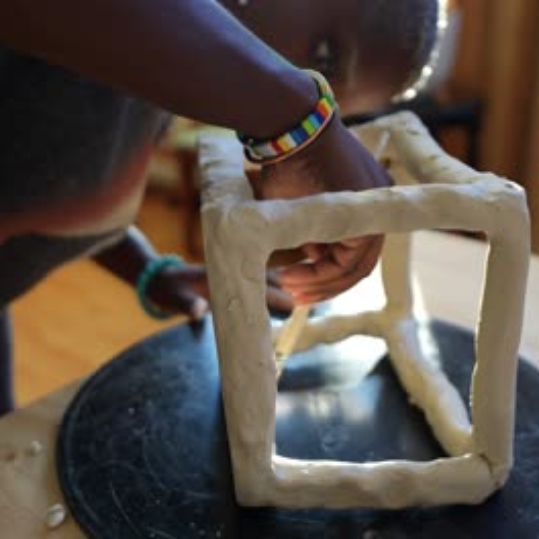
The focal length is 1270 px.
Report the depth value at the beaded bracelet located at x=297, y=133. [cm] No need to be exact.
about 82 centimeters

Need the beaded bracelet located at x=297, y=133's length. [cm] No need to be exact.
about 7 centimeters

